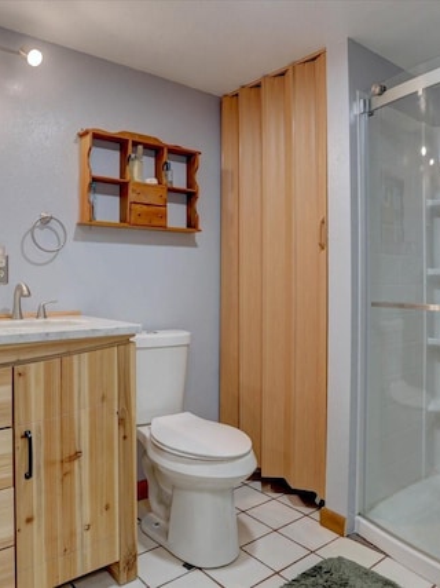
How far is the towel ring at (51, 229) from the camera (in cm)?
204.1
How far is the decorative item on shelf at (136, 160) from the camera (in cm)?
223.8
